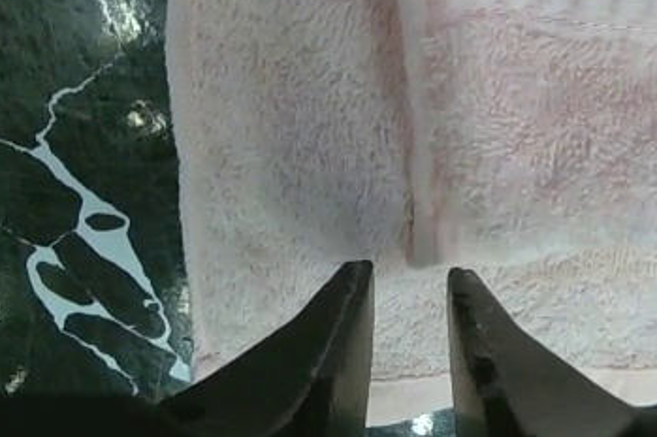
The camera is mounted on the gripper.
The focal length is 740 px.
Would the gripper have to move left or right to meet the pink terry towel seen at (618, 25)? Right
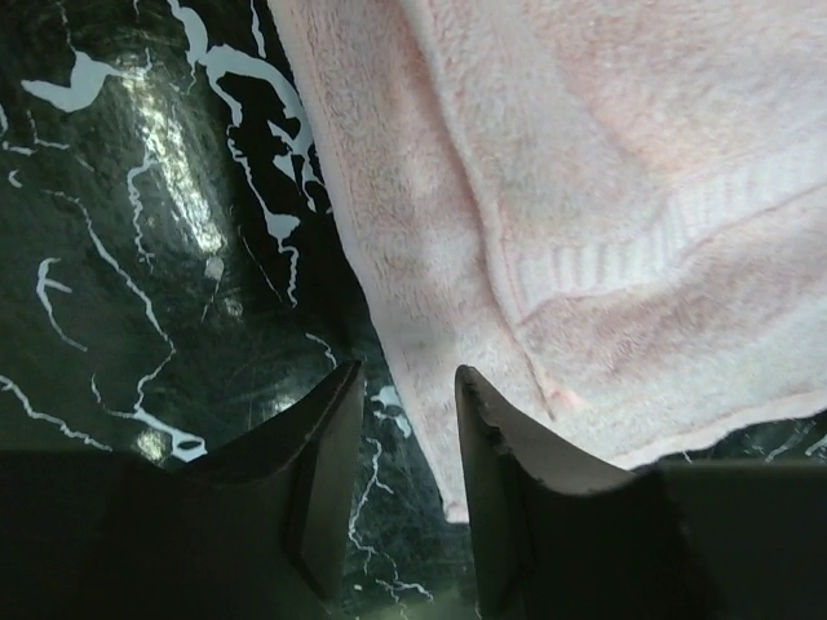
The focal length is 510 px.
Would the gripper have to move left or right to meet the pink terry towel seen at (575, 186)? Right
